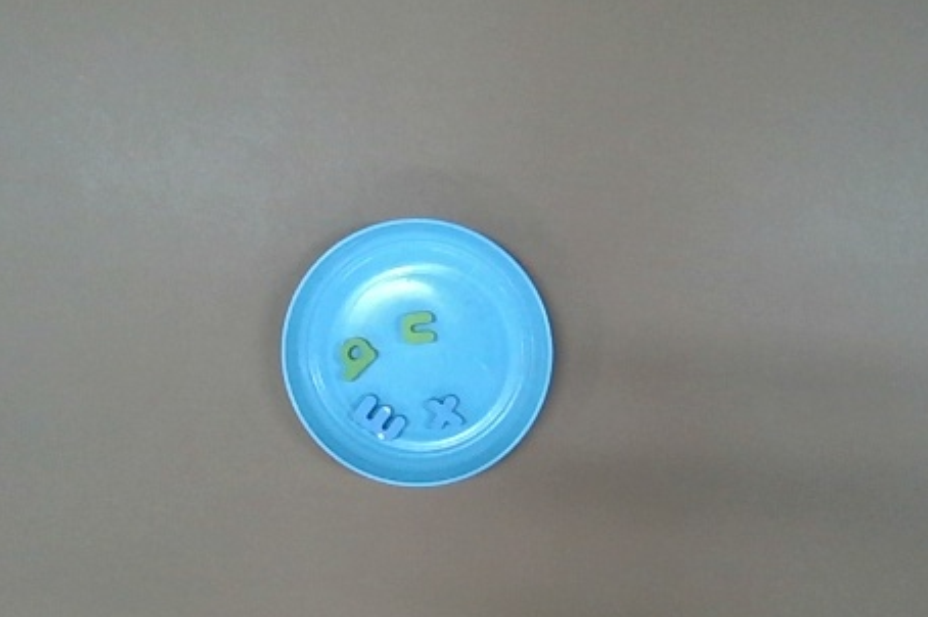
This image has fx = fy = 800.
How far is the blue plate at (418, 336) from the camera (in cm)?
59.2
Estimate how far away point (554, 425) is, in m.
0.62
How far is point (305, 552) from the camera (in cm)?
63.1
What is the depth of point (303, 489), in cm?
62.3
